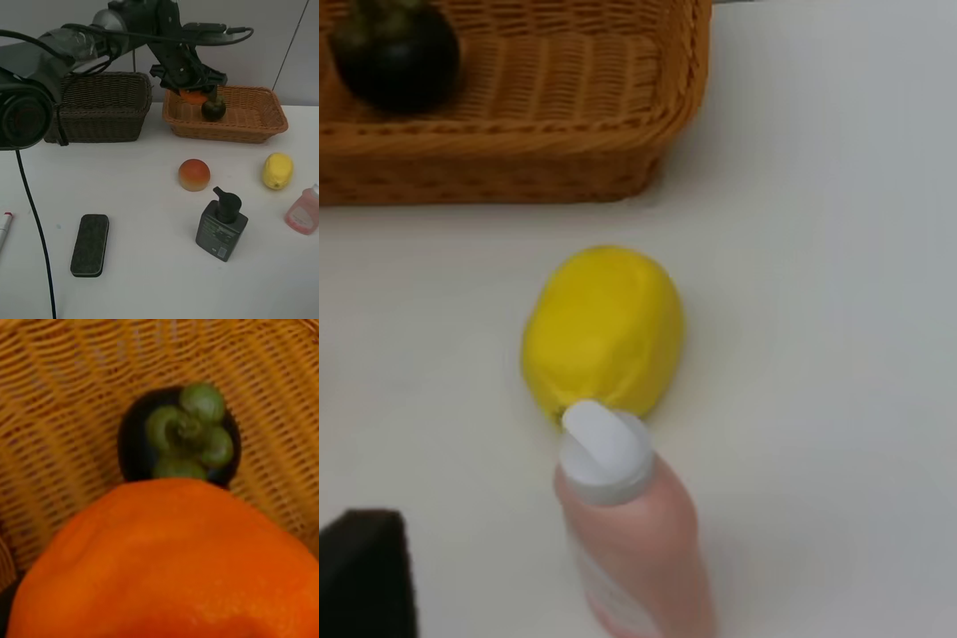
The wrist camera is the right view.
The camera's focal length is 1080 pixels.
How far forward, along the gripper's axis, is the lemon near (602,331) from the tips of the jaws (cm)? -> roughly 29.7 centimetres
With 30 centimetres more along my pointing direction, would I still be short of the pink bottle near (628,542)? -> no
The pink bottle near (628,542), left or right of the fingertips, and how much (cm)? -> left 3.7 centimetres
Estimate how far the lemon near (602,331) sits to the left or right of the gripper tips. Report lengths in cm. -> left 5.6 centimetres
